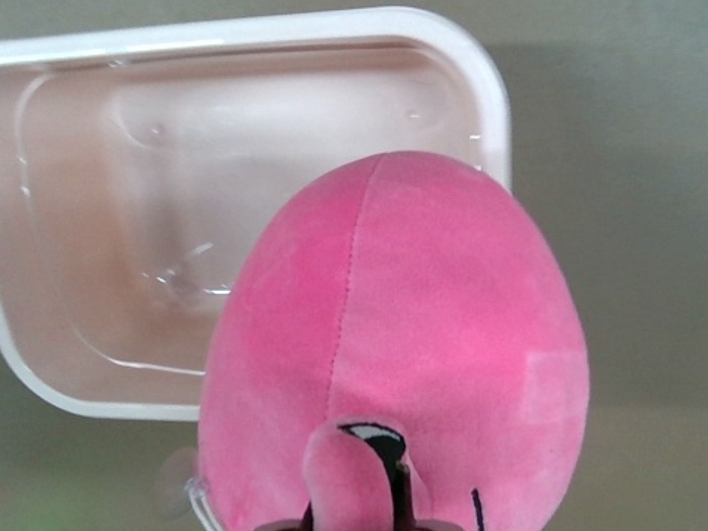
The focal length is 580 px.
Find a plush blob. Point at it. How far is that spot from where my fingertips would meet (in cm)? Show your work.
Where the fingertips would meet: at (365, 494), depth: about 16.4 cm
Plush blob: at (402, 304), depth: about 17.9 cm
Forward = object depth - fingertip depth = 17.9 - 16.4 = 1.5 cm
Right of the fingertips: about 1.0 cm
Down from the fingertips: about -5.4 cm
Total distance = sqrt(forward^2 + right^2 + down^2) = sqrt(1.5^2 + 1.0^2 + (-5.4)^2) = 5.7 cm
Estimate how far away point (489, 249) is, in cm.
19.9
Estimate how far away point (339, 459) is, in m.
0.13
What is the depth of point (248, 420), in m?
0.18
